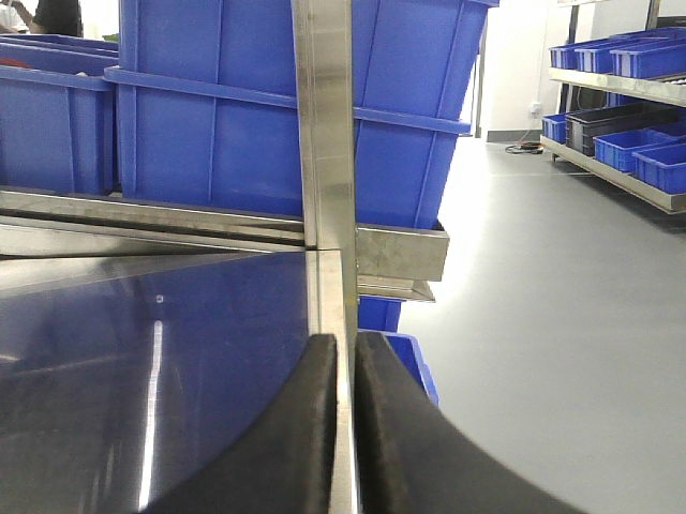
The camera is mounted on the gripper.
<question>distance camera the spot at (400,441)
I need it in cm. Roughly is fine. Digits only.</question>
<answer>7</answer>
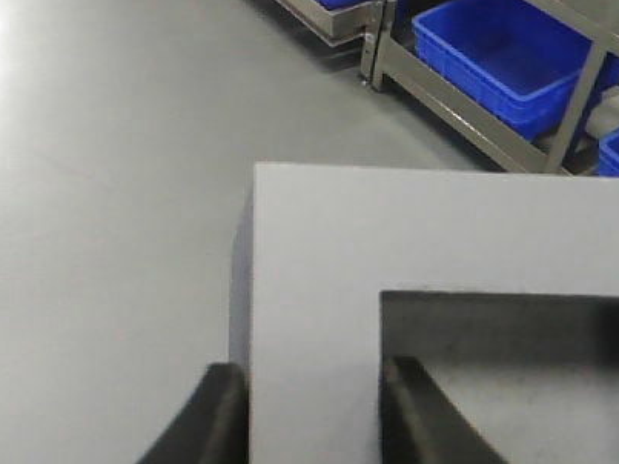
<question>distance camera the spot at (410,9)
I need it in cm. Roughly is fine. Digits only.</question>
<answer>210</answer>
